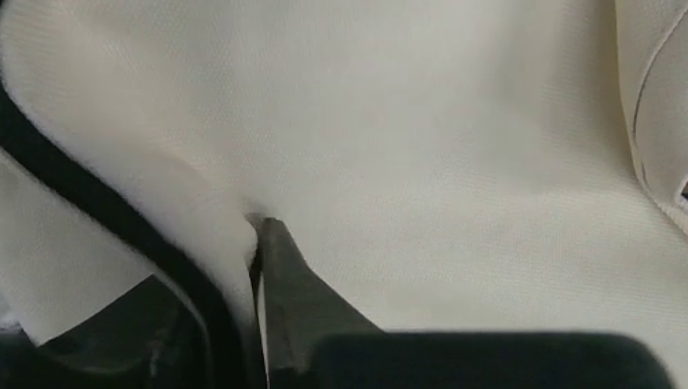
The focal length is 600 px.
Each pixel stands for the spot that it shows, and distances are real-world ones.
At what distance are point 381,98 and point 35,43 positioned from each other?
0.094m

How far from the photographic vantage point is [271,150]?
0.168 metres

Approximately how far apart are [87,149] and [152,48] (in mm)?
31

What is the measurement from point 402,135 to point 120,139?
8.2cm

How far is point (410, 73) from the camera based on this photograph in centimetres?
17.5

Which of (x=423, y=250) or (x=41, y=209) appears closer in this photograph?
(x=41, y=209)

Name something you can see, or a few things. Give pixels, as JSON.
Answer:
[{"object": "black zipper band", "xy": [40, 150]}]

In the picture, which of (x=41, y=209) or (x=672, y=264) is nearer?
(x=41, y=209)

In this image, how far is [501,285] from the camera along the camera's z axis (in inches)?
8.04

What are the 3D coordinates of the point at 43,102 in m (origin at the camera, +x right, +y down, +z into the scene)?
(-0.073, -0.022, 0.135)

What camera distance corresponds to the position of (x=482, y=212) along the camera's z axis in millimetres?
194

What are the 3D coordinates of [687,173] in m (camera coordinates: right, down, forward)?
(0.101, -0.007, 0.189)

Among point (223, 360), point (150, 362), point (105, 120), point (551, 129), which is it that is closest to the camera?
point (150, 362)

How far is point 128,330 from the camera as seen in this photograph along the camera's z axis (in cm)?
7.9

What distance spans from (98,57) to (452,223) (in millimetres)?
115

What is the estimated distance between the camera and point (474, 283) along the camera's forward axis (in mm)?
201

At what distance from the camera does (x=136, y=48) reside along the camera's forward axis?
14.6 cm

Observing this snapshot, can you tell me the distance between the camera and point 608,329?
0.219 m
